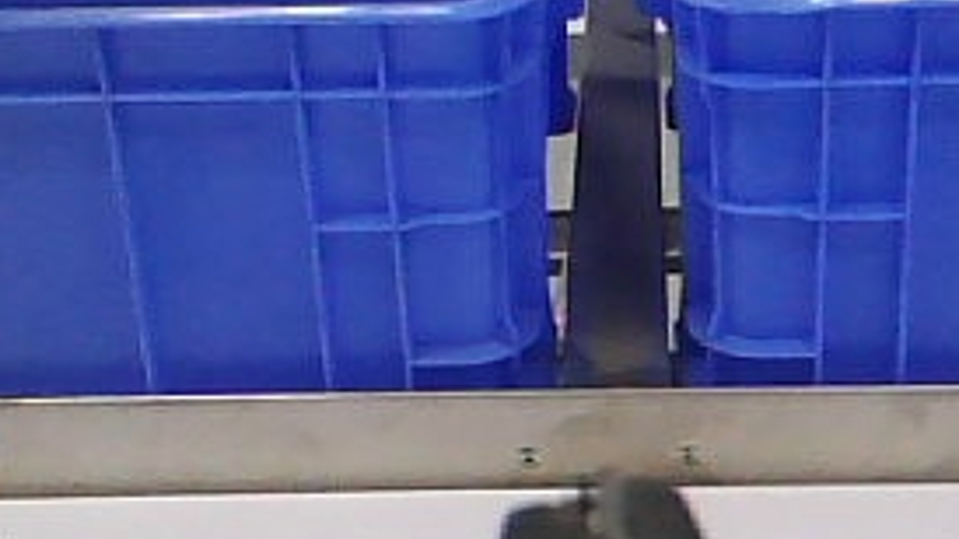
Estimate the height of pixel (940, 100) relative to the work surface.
13.9 cm
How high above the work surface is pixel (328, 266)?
8.2 cm
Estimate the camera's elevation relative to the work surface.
28.9 cm
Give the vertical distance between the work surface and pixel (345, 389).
3.2 cm
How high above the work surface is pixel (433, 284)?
7.4 cm
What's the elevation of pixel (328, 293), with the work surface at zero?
7.1 cm
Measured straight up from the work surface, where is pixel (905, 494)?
0.0 cm
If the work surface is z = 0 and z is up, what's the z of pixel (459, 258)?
8.4 cm
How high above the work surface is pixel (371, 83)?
15.0 cm
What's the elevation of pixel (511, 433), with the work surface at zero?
1.9 cm
